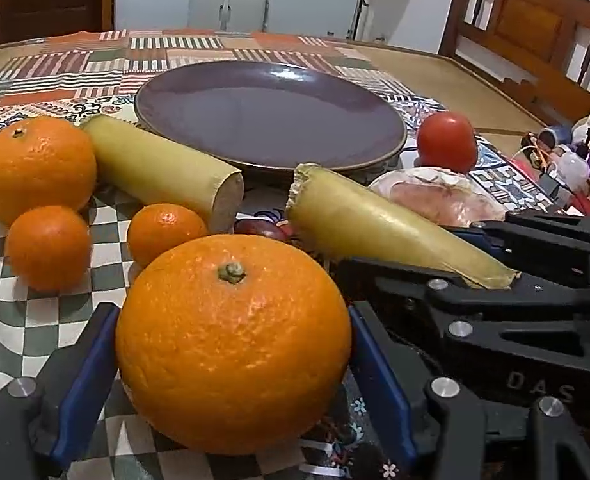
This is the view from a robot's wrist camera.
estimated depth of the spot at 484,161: 32.0 cm.
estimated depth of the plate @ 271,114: 28.7 cm.
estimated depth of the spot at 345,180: 17.9 cm.
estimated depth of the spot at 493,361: 9.1 cm.
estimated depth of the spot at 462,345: 9.7 cm.
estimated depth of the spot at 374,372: 9.1 cm.
